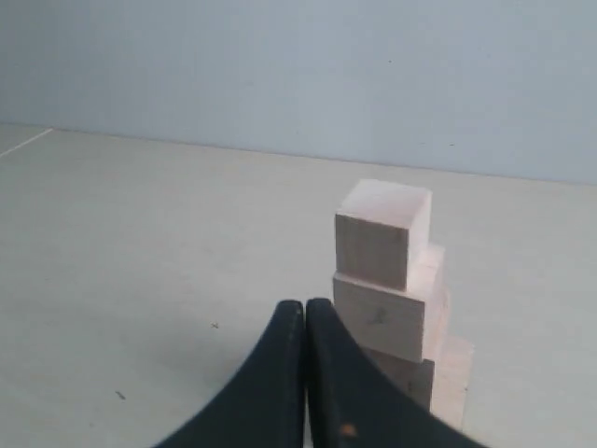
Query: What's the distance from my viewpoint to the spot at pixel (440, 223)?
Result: 22.9 inches.
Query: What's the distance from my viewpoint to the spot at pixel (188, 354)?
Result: 17.7 inches.
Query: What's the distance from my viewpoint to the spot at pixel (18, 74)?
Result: 36.5 inches.
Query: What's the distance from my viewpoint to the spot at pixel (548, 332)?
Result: 16.8 inches.
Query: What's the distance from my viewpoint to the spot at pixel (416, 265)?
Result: 9.4 inches.
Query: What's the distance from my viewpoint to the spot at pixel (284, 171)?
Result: 29.1 inches.
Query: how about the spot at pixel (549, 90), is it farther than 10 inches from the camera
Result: Yep.
